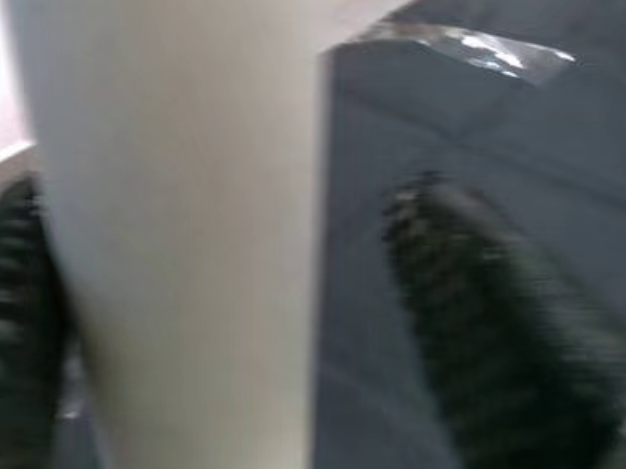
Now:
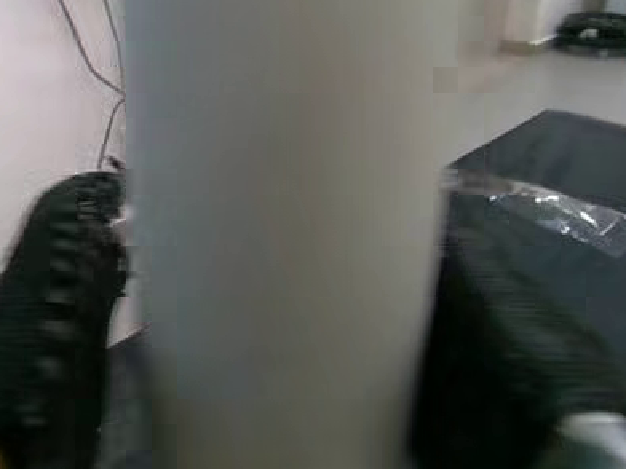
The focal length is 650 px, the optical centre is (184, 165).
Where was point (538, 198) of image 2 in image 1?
[466, 40]
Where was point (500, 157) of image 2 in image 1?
[433, 6]
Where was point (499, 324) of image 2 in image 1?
on the gripper
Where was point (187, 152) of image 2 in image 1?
moved
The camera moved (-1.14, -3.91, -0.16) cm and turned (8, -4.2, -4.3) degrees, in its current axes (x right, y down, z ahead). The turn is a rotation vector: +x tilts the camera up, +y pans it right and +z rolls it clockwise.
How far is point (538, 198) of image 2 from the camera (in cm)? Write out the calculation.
Same point in image 1: (466, 40)
Lens distortion: small
With the camera's turn undone = (466, 40) rotated by (-8, 4.2, 4.3) degrees = (525, 153)
Parallax in y = 153 - 198 = -45 px
Pixels from centre = 153 - 165 = -12 px
Depth = (focal length * move down - pixels from centre * move ahead) / parallax = (650 * (-3.91) - (-12) * (-0.16)) / (-45) = (-2541.5 - 1.92) / (-45) = -2543.42 / (-45) = 56.5 cm
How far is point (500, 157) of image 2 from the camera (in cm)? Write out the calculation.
Same point in image 1: (433, 6)
Lens distortion: small
With the camera's turn undone = (433, 6) rotated by (-8, 4.2, 4.3) degrees = (491, 117)
Parallax in y = 117 - 157 = -40 px
Pixels from centre = 117 - 165 = -48 px
Depth = (focal length * move down - pixels from centre * move ahead) / parallax = (650 * (-3.91) - (-48) * (-0.16)) / (-40) = (-2541.5 - 7.68) / (-40) = -2549.18 / (-40) = 63.7 cm
